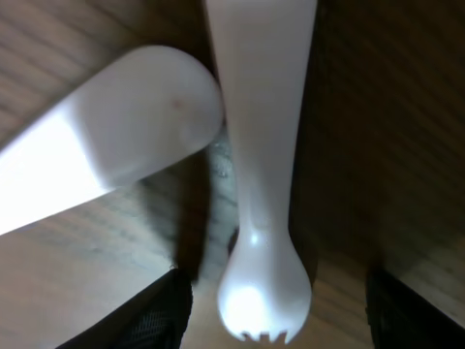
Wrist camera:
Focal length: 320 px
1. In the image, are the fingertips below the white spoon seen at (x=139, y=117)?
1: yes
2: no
1
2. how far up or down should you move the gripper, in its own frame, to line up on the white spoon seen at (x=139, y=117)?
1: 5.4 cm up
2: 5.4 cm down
1
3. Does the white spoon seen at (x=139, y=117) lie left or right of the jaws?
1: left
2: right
1
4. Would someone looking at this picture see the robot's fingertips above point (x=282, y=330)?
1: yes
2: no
1
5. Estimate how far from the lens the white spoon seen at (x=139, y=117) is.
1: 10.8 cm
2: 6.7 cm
2
